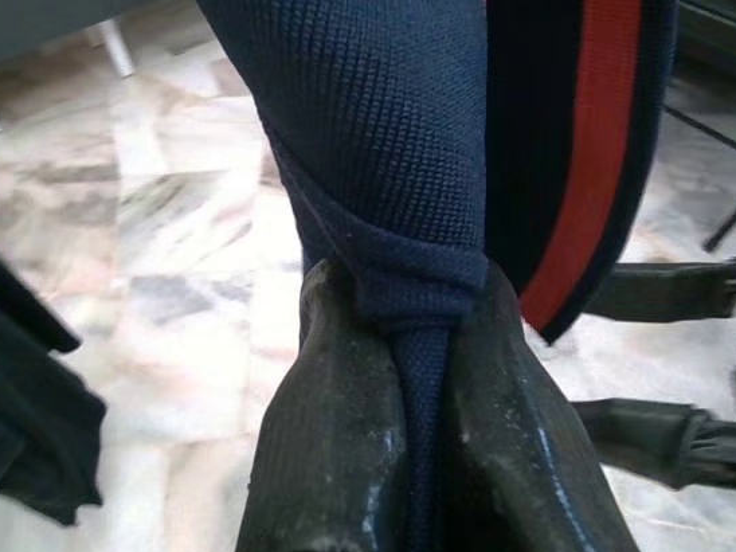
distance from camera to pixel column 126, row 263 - 109 centimetres.
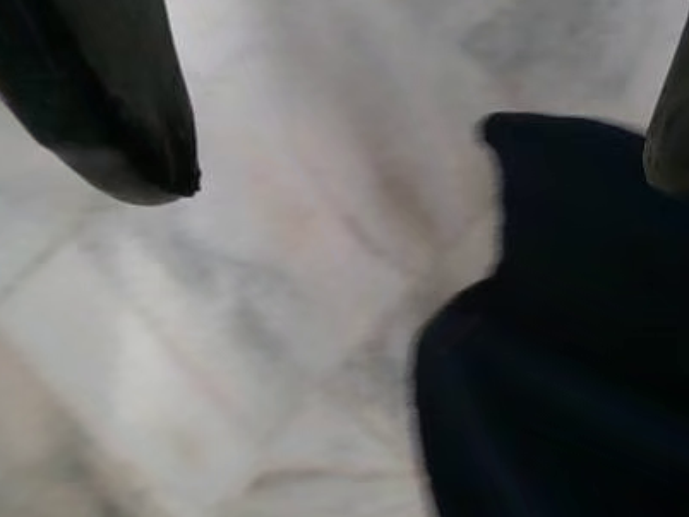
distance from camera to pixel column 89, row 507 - 71 centimetres.
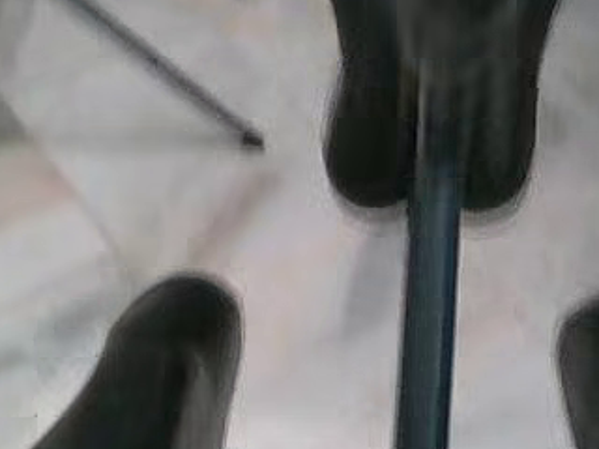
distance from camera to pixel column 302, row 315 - 87 centimetres.
